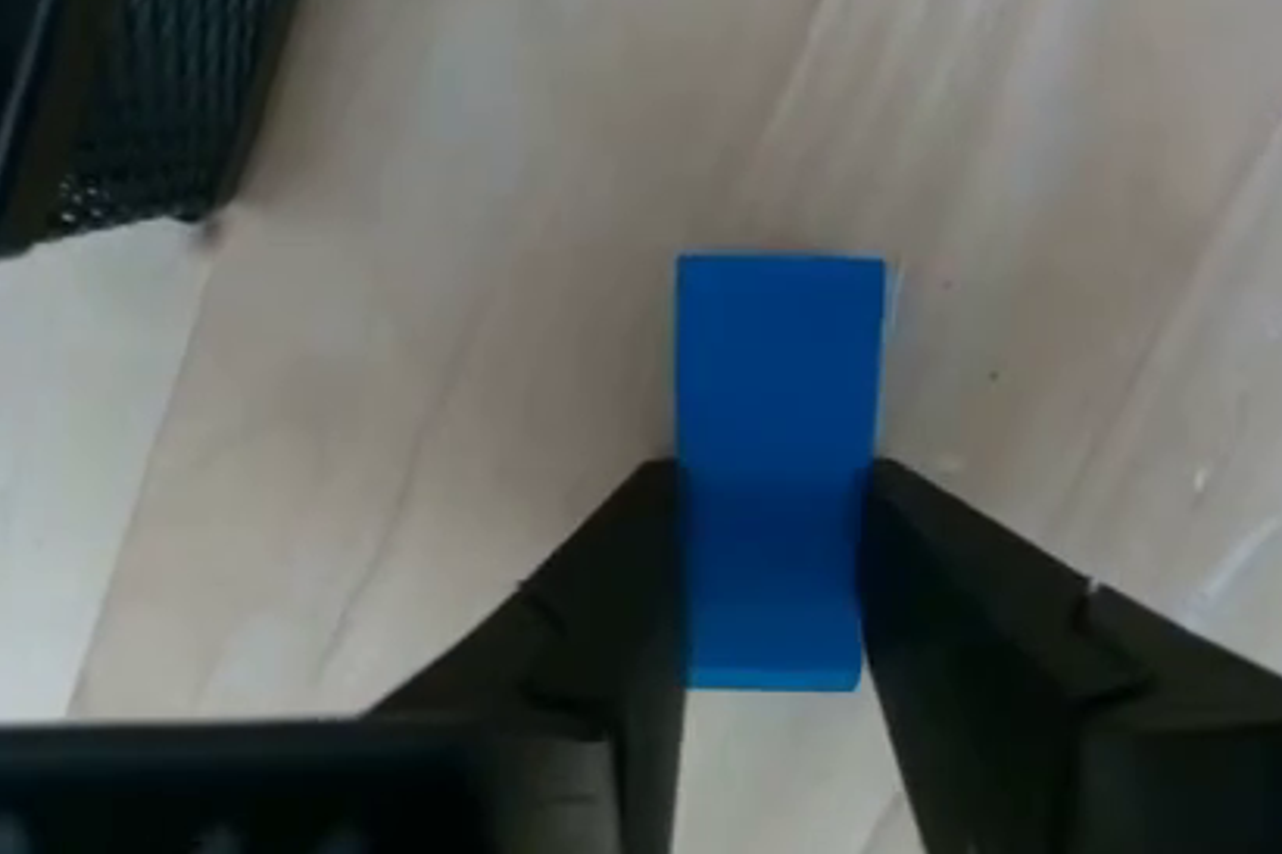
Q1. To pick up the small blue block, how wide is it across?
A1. About 1.8 cm

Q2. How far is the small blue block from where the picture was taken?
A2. About 9.6 cm

